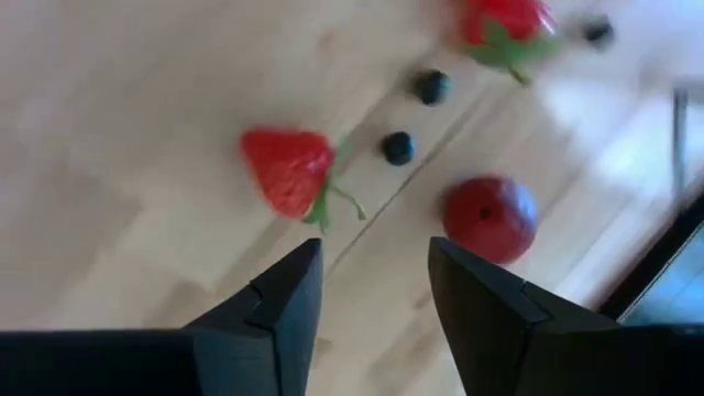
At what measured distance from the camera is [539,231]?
269 millimetres

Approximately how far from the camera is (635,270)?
0.410 meters

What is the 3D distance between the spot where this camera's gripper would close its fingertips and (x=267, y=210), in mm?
62

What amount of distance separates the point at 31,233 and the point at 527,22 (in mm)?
189

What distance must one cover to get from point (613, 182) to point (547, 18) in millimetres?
215

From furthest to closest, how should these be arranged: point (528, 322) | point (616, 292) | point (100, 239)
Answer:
1. point (616, 292)
2. point (100, 239)
3. point (528, 322)

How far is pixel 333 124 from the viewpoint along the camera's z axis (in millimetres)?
148

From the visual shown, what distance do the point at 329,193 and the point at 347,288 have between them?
61mm

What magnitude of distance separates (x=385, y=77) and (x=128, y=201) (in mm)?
108

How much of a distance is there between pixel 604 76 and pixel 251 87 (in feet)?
0.730

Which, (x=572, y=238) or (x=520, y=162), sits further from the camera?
(x=572, y=238)

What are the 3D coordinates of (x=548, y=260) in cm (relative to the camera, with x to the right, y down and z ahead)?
(16.5, 5.1, 29.5)

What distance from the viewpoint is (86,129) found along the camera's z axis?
10.8 cm

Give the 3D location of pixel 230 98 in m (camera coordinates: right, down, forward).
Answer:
(-0.041, -0.035, 0.124)

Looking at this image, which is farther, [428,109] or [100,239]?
[428,109]

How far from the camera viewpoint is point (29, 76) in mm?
97

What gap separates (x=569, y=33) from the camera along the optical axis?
0.631 ft

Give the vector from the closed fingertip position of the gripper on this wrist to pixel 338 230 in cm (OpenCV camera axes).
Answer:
(-1.6, -0.3, 6.4)

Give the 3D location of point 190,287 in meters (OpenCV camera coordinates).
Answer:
(-0.065, 0.037, 0.148)

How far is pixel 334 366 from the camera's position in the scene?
21.7cm

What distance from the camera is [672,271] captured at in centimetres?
40.0

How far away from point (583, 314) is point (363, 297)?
0.147 m

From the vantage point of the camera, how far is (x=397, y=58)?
0.149 meters

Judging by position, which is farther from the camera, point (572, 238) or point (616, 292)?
point (616, 292)

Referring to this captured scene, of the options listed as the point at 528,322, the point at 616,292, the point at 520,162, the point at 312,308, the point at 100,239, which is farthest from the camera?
the point at 616,292

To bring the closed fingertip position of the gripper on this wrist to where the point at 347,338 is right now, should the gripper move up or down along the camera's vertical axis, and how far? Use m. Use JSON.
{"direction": "down", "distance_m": 0.064}

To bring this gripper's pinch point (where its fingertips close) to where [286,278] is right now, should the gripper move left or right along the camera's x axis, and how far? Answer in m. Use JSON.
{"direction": "left", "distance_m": 0.024}
